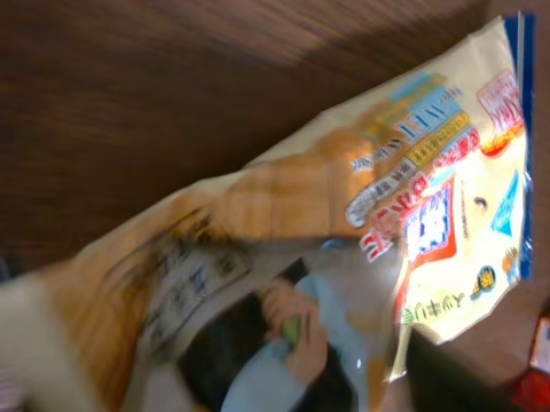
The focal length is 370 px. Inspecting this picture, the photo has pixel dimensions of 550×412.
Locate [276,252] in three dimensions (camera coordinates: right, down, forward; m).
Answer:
(0.000, 0.008, 0.067)

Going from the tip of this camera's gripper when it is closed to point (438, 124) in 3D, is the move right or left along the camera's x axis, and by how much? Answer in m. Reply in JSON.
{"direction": "right", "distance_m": 0.049}

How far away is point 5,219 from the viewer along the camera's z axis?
3.15 inches

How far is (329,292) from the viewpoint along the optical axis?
6.8cm

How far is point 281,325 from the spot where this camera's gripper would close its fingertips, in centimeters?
3.6

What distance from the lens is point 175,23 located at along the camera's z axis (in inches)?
3.64

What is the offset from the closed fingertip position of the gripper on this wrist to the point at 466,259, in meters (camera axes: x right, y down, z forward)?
(0.077, -0.013, 0.055)

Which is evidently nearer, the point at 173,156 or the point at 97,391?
the point at 97,391

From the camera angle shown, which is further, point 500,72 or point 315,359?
point 500,72

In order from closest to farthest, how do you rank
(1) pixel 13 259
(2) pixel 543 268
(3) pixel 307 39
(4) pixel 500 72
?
1. (1) pixel 13 259
2. (3) pixel 307 39
3. (4) pixel 500 72
4. (2) pixel 543 268

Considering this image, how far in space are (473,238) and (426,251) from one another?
26 millimetres

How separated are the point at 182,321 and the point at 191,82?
6.2 cm

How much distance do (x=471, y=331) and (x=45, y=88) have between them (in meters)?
0.268

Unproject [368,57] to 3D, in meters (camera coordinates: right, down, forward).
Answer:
(0.034, -0.054, 0.134)

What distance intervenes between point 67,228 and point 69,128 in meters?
0.023

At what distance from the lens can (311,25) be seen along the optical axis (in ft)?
0.381

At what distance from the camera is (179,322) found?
0.065m

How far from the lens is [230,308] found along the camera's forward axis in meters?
0.062

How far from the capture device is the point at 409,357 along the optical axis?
7.9 cm

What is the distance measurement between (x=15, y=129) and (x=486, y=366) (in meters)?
0.321

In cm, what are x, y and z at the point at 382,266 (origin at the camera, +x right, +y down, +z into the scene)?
(2.2, 1.2, 7.6)

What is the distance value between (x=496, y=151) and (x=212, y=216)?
126 mm

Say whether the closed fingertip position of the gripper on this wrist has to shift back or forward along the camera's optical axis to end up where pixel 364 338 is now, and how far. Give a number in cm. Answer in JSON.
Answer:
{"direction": "back", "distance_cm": 2.4}

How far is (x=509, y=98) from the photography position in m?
0.144

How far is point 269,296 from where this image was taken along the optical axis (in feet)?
0.206

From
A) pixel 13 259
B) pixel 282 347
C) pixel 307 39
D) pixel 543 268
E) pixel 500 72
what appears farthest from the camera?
pixel 543 268
